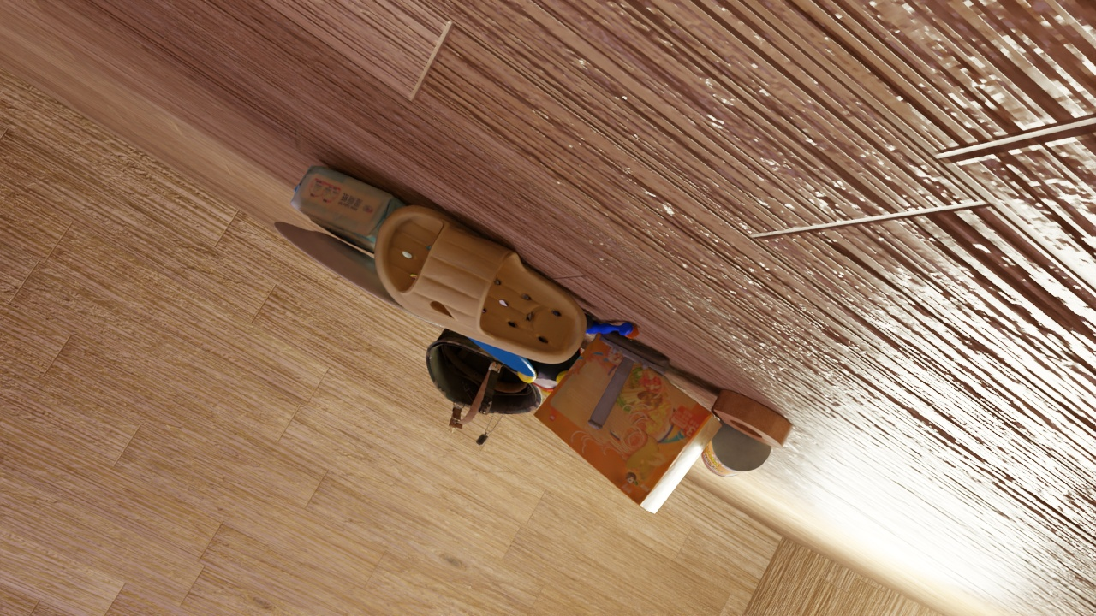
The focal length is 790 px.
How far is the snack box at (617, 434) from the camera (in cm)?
101.8
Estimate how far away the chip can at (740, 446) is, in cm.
109.2
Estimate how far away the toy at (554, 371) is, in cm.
123.3
